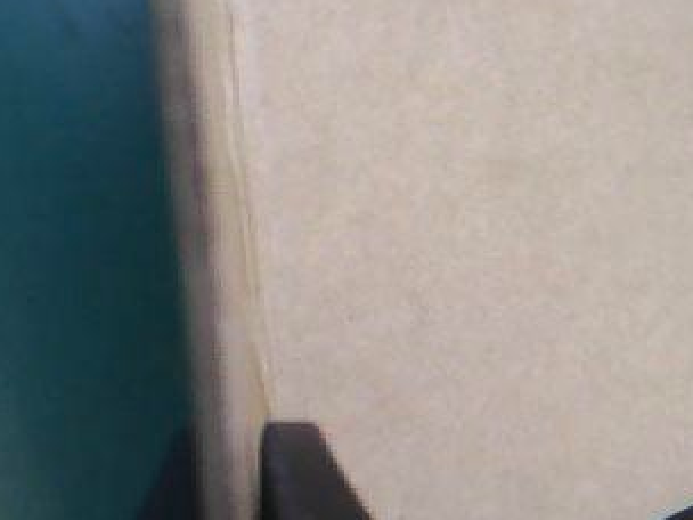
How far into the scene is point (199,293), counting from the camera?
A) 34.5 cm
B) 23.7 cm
B
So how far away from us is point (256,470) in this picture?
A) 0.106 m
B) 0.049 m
A
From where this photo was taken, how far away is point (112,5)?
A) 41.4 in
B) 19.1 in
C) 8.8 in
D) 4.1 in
C
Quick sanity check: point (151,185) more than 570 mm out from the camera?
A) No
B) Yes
A
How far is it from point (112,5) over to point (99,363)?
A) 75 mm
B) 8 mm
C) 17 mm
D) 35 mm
A
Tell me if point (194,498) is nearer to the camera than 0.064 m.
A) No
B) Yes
A
